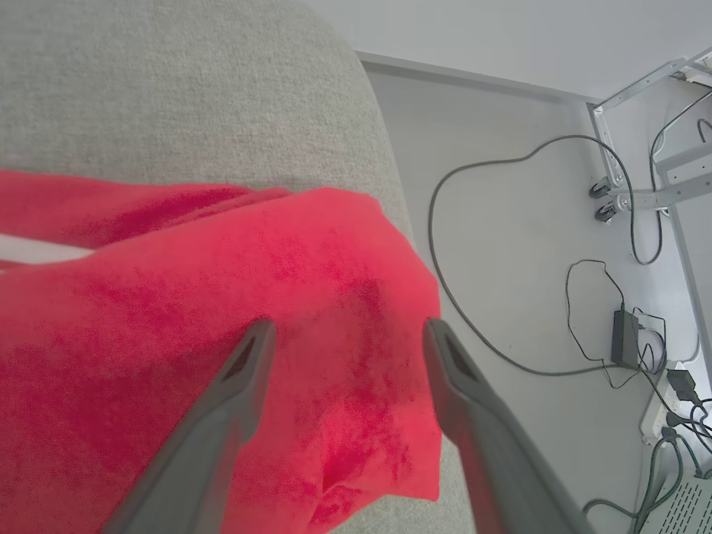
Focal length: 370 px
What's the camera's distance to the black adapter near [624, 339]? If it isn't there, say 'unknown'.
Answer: About 715 millimetres.
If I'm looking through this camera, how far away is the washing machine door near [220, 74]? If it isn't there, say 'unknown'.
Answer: unknown
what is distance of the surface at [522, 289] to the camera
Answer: That's 629 millimetres.
